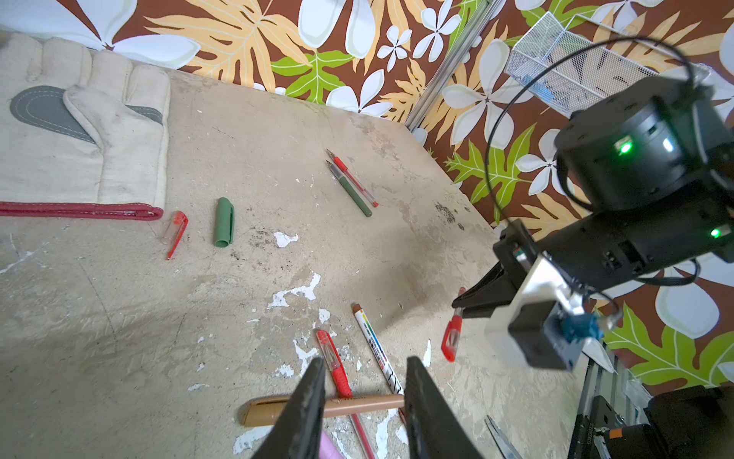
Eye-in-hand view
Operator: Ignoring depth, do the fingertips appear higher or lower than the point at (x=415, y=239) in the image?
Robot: lower
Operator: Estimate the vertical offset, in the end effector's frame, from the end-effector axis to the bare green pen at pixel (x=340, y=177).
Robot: 3.8 cm down
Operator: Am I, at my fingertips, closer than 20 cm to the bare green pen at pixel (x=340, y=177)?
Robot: no
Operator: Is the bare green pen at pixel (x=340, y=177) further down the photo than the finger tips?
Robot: no
